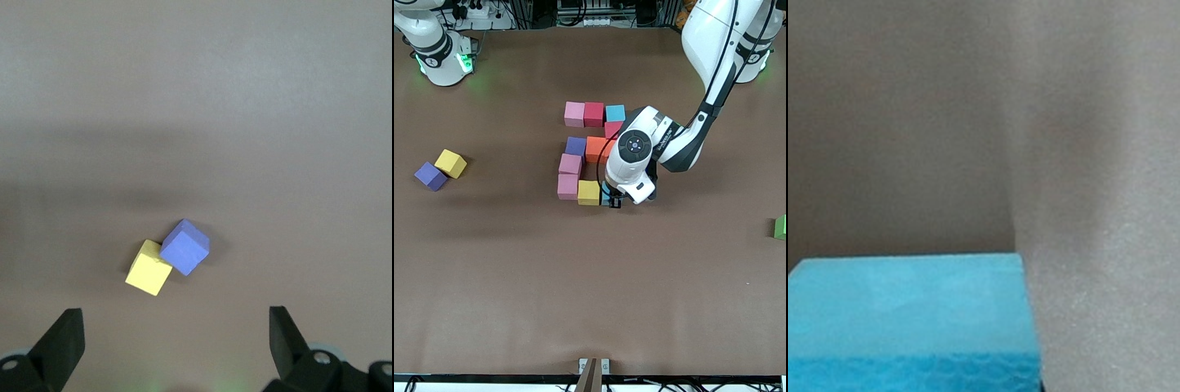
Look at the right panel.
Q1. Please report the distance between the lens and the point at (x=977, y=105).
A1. Roughly 0.176 m.

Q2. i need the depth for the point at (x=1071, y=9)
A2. Roughly 0.170 m.

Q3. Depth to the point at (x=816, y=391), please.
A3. Roughly 0.121 m.

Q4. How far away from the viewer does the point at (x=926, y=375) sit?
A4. Roughly 0.121 m.

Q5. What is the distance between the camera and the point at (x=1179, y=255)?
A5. Roughly 0.187 m.

